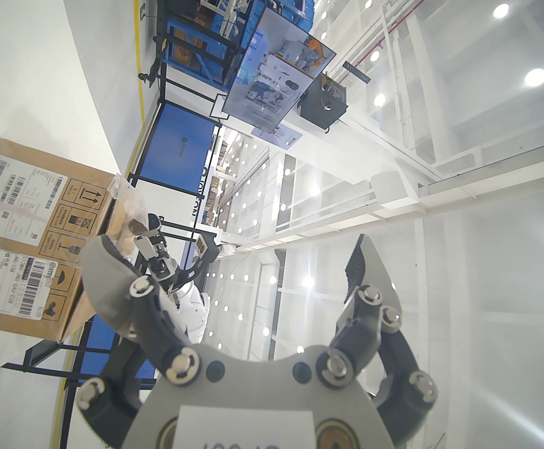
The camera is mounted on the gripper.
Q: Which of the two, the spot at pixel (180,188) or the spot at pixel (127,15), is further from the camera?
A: the spot at pixel (180,188)
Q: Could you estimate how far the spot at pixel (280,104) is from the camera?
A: 8.9 feet
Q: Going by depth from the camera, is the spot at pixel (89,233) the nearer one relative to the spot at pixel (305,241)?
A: yes
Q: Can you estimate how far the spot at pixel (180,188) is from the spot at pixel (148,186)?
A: 1.6 feet
